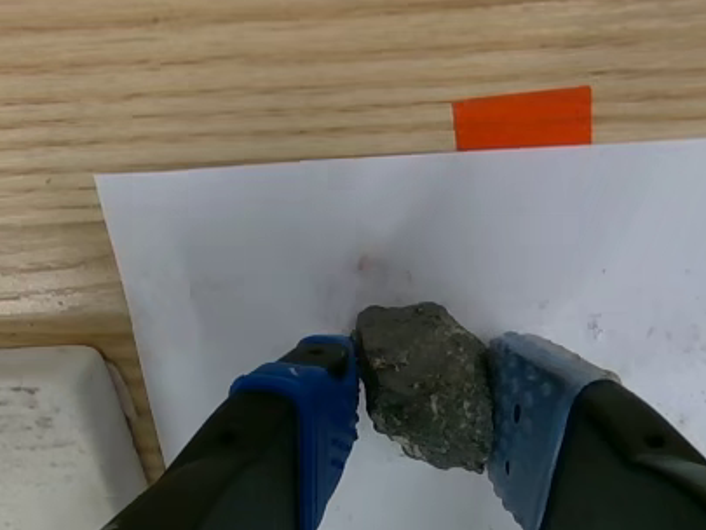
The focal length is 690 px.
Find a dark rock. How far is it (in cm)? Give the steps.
Pixel: (422, 365)
Endpoints: (366, 395), (487, 382)
Size in pixels = √((487 - 366)² + (395 - 382)²) = 122 px
Actual size ≈ 2.2 cm
Distance = focal length × actual size / size in pixels = 690 × 2.2 / 122 = 12.4 cm
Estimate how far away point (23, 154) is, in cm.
10.9
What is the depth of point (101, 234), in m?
0.115
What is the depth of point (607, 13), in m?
0.094
